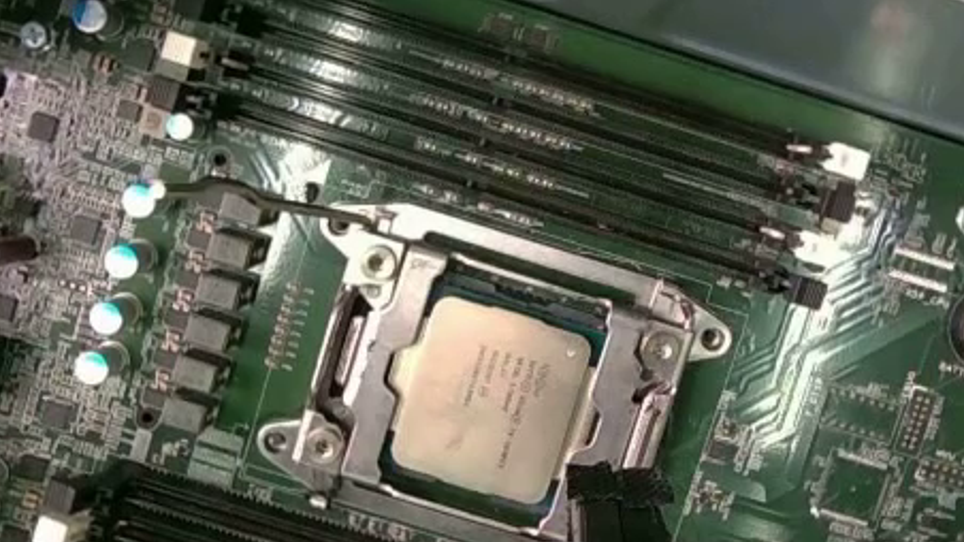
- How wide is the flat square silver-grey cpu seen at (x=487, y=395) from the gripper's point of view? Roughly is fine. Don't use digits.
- four centimetres
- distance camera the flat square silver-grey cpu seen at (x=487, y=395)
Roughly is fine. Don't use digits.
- twenty centimetres
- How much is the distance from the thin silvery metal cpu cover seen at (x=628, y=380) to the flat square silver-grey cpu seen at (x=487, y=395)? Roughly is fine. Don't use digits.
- three centimetres
